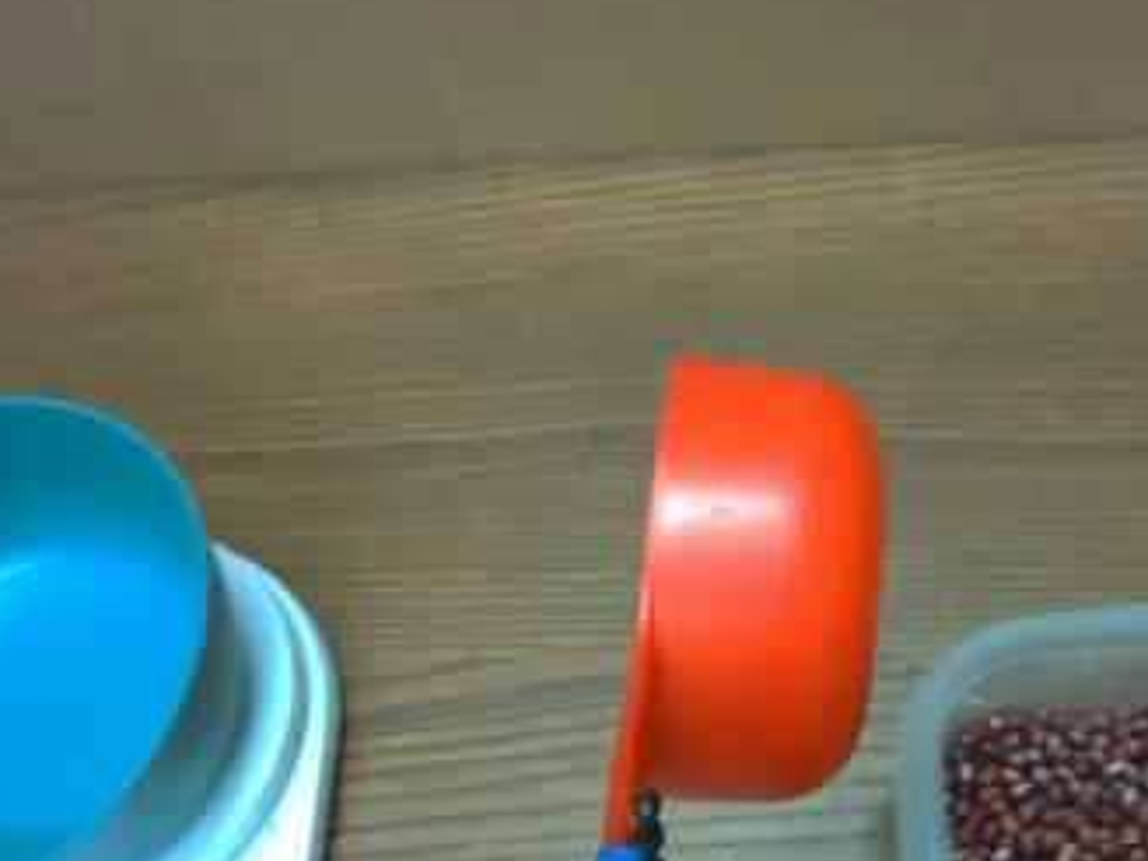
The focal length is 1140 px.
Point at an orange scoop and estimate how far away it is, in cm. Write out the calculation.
Position in the image: (761, 582)
Opposite edges: (643, 598), (871, 631)
Span in the image = sqrt((871 - 643)**2 + (631 - 598)**2) = 230 px
Physical span ~ 2.8 cm
Depth = focal length * physical span / span in the image = 1140 * 2.8 / 230 = 13.9 cm
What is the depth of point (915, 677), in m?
0.39
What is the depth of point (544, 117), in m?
0.51
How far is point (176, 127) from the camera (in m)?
0.52
